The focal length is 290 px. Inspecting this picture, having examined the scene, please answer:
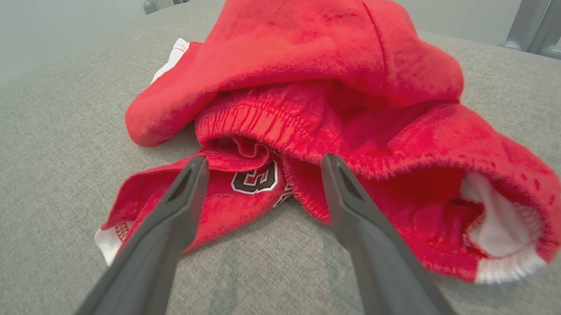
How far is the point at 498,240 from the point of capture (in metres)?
0.113

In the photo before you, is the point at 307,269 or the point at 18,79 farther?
the point at 18,79

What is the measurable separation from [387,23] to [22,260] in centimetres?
23.5

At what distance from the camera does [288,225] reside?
147 millimetres

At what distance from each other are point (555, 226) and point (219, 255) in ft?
0.422

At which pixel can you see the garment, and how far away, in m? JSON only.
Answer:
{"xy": [312, 90], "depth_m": 0.130}

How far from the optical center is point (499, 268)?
0.111 m

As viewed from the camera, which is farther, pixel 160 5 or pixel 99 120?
pixel 160 5

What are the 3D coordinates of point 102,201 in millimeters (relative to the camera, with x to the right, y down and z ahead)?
(-114, 29, 175)

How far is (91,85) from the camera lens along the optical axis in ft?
0.925

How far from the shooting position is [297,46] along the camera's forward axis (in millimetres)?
124

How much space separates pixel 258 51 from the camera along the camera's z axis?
132 millimetres

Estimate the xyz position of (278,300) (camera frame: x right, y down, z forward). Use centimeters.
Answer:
(-0.1, 6.1, 12.5)

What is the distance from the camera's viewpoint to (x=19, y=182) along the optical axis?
0.202 m

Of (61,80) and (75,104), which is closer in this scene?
(75,104)

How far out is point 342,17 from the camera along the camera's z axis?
0.123 m

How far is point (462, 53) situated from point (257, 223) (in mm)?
234

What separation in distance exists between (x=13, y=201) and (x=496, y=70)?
378 mm
